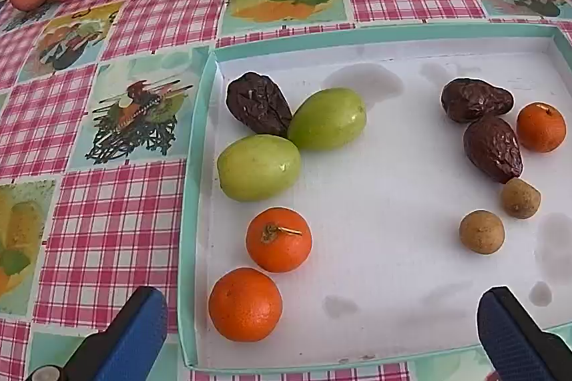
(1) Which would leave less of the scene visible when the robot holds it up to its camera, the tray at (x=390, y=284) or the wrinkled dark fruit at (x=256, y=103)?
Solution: the tray
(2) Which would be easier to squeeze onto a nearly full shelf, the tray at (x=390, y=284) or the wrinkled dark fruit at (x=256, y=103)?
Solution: the wrinkled dark fruit
